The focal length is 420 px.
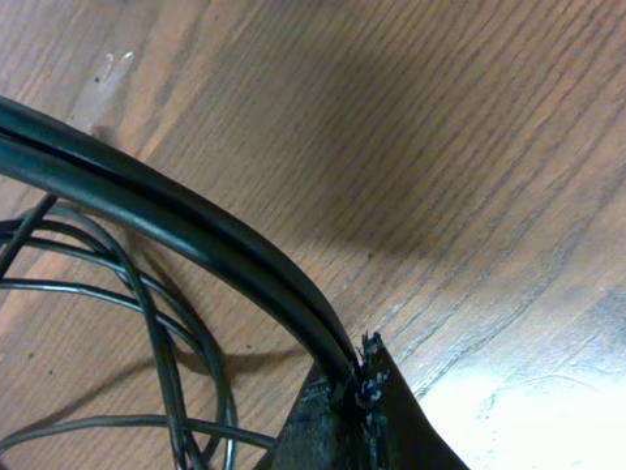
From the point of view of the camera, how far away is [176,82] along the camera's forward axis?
8.03 inches

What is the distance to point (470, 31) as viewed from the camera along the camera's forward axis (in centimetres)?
15.6

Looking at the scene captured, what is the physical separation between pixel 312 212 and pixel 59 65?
163 mm

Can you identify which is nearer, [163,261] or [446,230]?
[446,230]

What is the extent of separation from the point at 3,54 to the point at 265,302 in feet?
0.86

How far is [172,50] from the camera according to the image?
8.05 inches

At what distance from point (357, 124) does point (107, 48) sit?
139 mm

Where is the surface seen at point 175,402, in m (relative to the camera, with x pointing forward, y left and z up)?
(0.205, 0.065, -0.079)

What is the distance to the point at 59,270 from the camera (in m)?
0.23

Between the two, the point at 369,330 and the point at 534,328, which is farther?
the point at 369,330

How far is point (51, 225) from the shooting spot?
0.763 ft

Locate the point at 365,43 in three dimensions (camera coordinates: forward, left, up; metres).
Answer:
(0.170, -0.022, 0.078)

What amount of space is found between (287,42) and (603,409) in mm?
188

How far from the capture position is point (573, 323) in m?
0.14

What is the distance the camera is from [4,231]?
24.2 cm

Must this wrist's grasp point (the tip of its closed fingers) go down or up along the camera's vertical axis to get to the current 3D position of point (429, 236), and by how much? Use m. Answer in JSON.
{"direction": "up", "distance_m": 0.034}

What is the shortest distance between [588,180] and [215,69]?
162 mm

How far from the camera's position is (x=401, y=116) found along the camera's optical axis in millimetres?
166

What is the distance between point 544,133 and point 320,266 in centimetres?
10.0

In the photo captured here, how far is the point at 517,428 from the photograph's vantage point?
0.15m

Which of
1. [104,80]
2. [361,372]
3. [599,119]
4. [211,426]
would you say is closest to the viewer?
[361,372]

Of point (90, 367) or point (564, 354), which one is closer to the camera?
point (564, 354)

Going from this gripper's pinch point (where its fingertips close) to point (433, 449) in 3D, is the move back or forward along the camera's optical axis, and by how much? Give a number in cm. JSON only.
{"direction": "back", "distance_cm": 4.1}

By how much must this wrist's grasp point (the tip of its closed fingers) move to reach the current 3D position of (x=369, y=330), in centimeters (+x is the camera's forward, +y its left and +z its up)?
(7.8, -1.7, -0.5)

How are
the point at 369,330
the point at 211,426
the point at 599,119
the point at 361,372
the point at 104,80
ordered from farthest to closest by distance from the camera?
the point at 104,80 > the point at 211,426 > the point at 369,330 > the point at 599,119 > the point at 361,372

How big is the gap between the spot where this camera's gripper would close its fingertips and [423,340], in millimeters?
80

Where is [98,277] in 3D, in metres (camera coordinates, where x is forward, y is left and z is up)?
(0.223, 0.109, -0.022)
